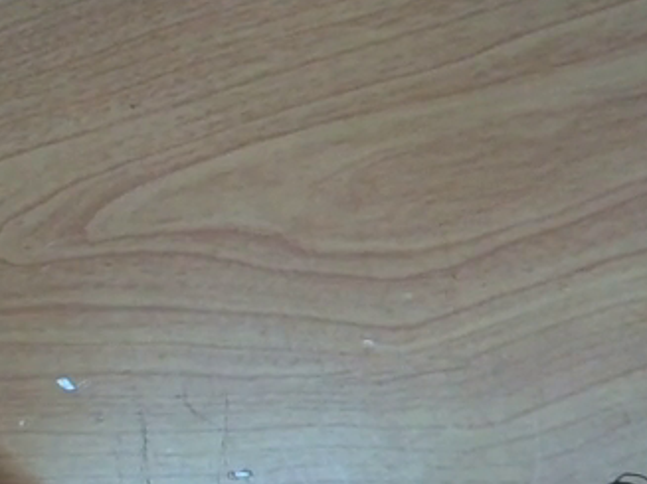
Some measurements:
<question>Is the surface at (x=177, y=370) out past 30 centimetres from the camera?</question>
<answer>No.</answer>
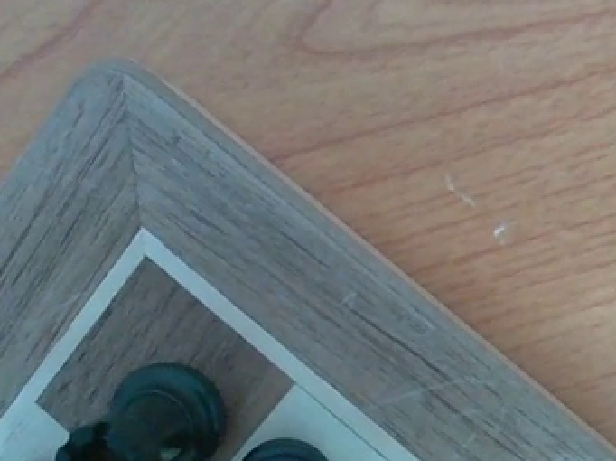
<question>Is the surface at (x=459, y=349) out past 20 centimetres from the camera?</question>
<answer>No.</answer>
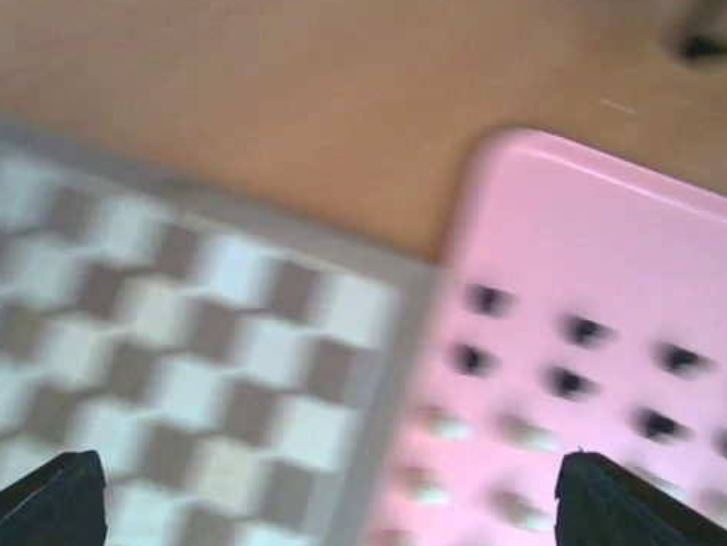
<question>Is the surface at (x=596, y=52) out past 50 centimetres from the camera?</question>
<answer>No.</answer>
